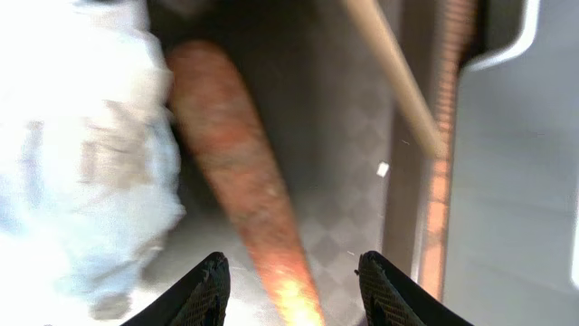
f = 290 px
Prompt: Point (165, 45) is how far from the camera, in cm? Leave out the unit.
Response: 11.0

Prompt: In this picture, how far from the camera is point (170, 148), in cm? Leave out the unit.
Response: 8.9

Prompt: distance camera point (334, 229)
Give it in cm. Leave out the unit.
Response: 13.8

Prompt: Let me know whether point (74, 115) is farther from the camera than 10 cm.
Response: nope

